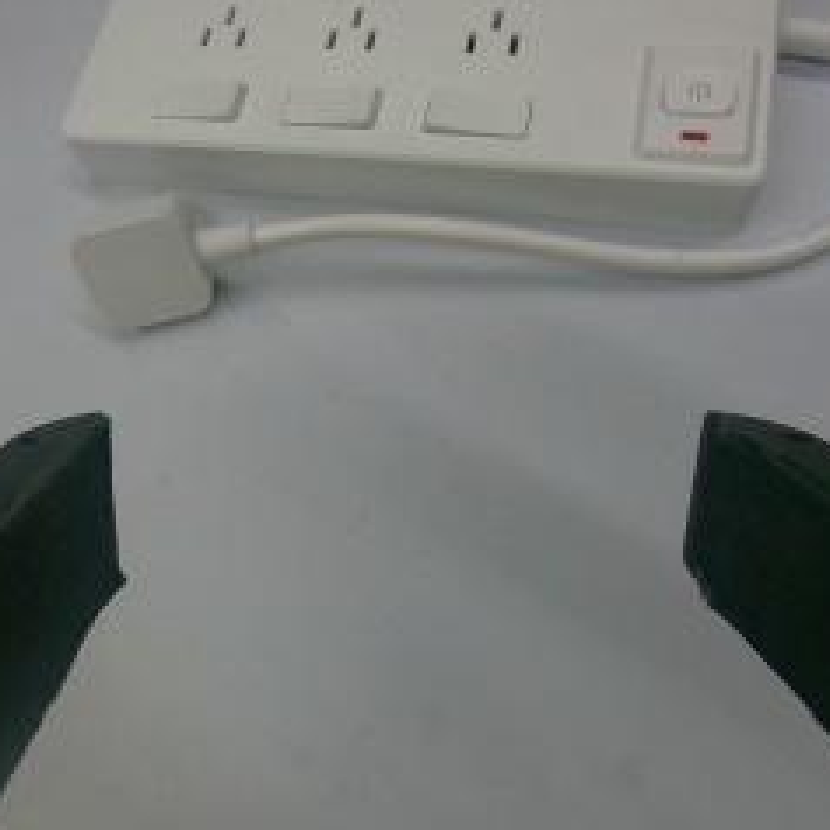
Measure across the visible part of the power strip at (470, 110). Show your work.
True size ≈ 20.9 cm
Edges: (68, 110), (768, 110)
Apparent size = 768 - 68 = 700 px
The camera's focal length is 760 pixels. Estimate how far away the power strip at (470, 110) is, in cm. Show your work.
Depth = focal length * true size / apparent size = 760 * 20.9 / 700 = 22.7 cm
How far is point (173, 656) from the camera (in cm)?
20.8
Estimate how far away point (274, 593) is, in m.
0.207
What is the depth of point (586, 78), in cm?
21.2
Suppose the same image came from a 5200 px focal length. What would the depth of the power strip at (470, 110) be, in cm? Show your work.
Depth = focal length * true size / apparent size = 5200 * 20.9 / 700 = 155.3 cm
